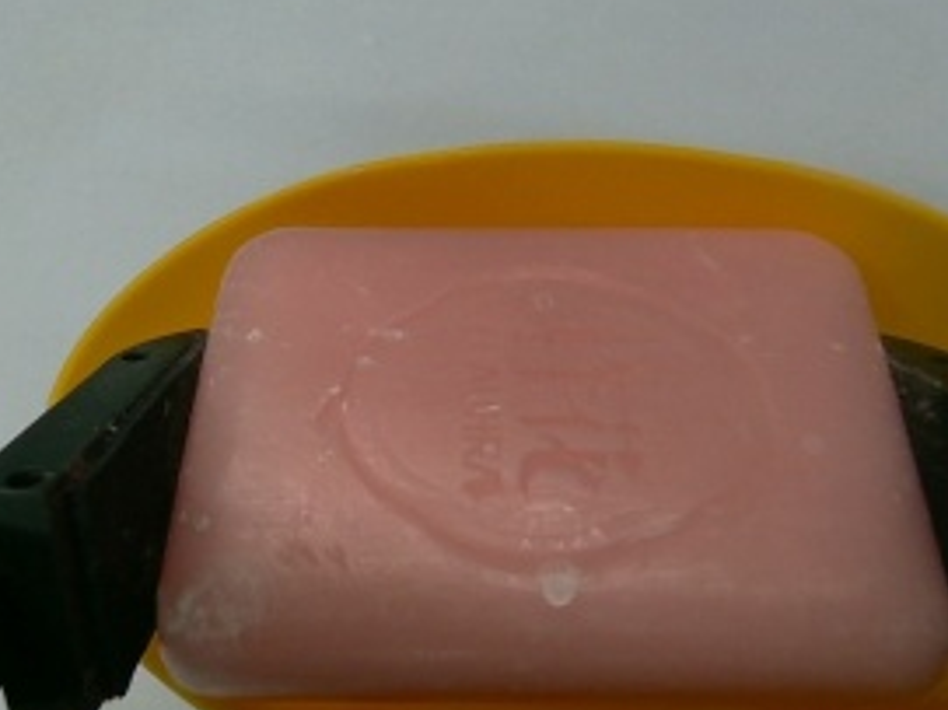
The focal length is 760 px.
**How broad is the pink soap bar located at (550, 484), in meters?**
0.048 meters wide.

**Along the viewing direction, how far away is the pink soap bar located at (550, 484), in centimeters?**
I'd say 7.4 centimeters.

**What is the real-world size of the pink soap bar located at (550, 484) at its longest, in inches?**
Approximately 2.9 inches.

